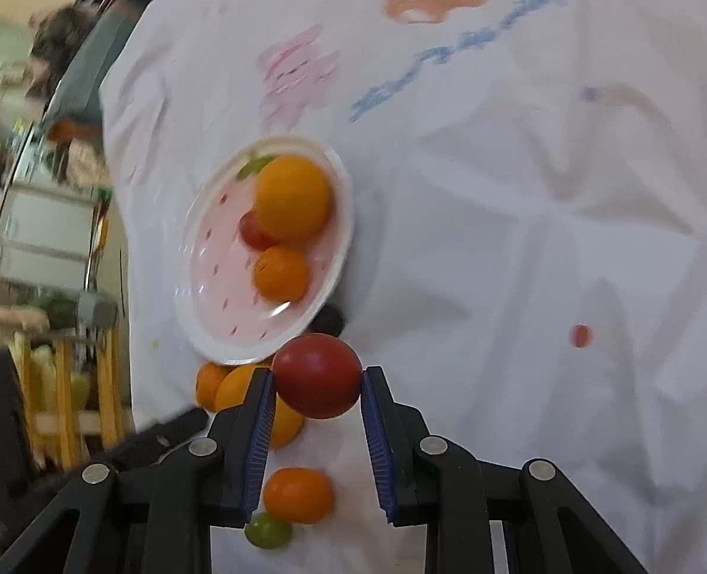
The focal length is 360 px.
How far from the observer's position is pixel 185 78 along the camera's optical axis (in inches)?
17.59

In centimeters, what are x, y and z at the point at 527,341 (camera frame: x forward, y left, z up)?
(15.9, -8.4, -2.6)

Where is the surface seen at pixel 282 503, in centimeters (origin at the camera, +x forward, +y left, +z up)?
(18.5, 3.9, -12.8)

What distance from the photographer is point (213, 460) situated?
0.071 meters

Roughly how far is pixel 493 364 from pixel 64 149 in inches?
41.19

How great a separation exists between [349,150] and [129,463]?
24.3 cm

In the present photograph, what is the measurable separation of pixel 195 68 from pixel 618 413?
605 millimetres

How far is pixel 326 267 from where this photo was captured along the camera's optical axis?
25.1 cm

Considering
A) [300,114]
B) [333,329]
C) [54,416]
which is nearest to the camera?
[333,329]

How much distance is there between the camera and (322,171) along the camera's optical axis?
0.818 feet

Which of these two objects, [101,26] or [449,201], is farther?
[101,26]

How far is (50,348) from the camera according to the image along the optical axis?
1.531 meters

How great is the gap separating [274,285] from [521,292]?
0.157 m

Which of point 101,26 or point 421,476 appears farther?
point 101,26

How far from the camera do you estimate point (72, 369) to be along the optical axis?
150.2 cm

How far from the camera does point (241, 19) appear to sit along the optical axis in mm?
389

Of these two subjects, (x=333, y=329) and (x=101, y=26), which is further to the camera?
(x=101, y=26)

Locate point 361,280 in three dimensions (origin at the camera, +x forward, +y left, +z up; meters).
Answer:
(0.232, -0.005, 0.004)

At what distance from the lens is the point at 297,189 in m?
0.235

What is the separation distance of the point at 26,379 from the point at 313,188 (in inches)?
73.91

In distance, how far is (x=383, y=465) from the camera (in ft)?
0.262

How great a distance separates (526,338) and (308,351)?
0.107 metres

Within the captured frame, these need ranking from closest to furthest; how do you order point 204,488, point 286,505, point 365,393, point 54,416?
1. point 204,488
2. point 365,393
3. point 286,505
4. point 54,416
